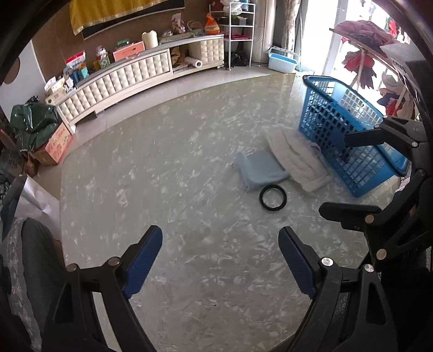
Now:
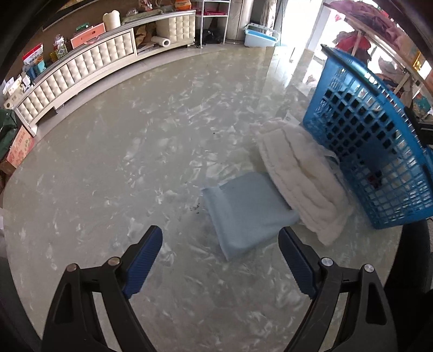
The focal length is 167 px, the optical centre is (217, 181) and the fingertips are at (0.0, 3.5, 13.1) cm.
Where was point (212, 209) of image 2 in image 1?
[241, 164]
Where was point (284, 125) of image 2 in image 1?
[283, 127]
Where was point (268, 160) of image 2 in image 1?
[272, 145]
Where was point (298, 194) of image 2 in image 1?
[289, 162]
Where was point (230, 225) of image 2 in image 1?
[250, 172]
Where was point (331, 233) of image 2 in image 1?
[311, 186]
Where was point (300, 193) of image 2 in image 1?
[290, 162]
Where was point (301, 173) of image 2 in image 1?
[291, 152]
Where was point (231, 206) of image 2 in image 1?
[251, 165]
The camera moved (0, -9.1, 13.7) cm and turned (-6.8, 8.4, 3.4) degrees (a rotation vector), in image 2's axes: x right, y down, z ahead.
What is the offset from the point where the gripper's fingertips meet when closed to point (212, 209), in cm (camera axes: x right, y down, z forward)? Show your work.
In image 1: (241, 164)
Lens distortion: small
With the camera's turn undone = (241, 164) rotated by (6.8, -8.4, -3.4) degrees = (215, 143)
Shift in y = 143 − 209 = -66 px
Pixels from centre = 143 − 181 = -38 px
Depth = (focal length × move down − pixels from centre × move ahead) ÷ shift = (167 × (-9.1) − (-38) × 13.7) ÷ (-66) = (-1519.7 − (-520.6)) ÷ (-66) = -999.1 ÷ (-66) = 15.1 cm
Right of the camera = (x − centre x) × depth ÷ focal length = (212 − 217) × 15.1 ÷ 167 = -0.5 cm
Down from the camera = (y − centre y) × depth ÷ focal length = (209 − 181) × 15.1 ÷ 167 = 2.5 cm
Offset = (right, down, depth) − fingertips = (-0.5, 2.5, 15.1) − (0.0, 3.5, 13.1) = (-0.5, -1.0, 2.0) cm
Would the fingertips close on that exact spot? no
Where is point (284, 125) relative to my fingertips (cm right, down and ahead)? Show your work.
In image 1: (283, 127)
Lens distortion: significant, but it mostly cancels in the depth
With the camera's turn undone = (283, 127) rotated by (6.8, -8.4, -3.4) degrees = (255, 104)
Shift in x = 255 − 284 = -29 px
Pixels from centre = 255 − 217 = 38 px
Depth = (focal length × move right − pixels from centre × move ahead) ÷ shift = (167 × 0 − 38 × 13.7) ÷ (-29) = (0 − 520.6) ÷ (-29) = -520.6 ÷ (-29) = 18.0 cm
Right of the camera ≈ 8.0 cm
Down from the camera ≈ -6.7 cm
Offset = (right, down, depth) − fingertips = (8.0, -6.7, 18.0) − (0.0, 3.5, 13.1) = (8.0, -10.2, 4.9) cm
Would the fingertips close on that exact spot? no
